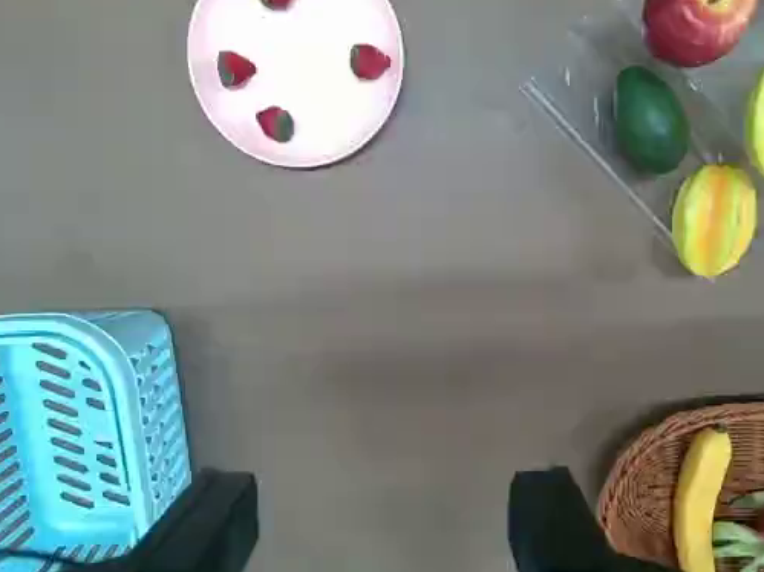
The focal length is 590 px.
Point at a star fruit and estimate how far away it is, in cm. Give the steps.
Pixel: (715, 217)
Opposite edges: (714, 164), (714, 277)
Span in pixels = 277 − 164 = 113 px
Physical span ≈ 10.2 cm
Depth = focal length × physical span / span in pixels = 590 × 10.2 / 113 = 53.3 cm
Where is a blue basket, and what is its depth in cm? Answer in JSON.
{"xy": [39, 425], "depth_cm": 62.6}
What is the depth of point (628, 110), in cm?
51.5
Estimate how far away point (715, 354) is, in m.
0.643
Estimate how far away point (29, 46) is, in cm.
55.2
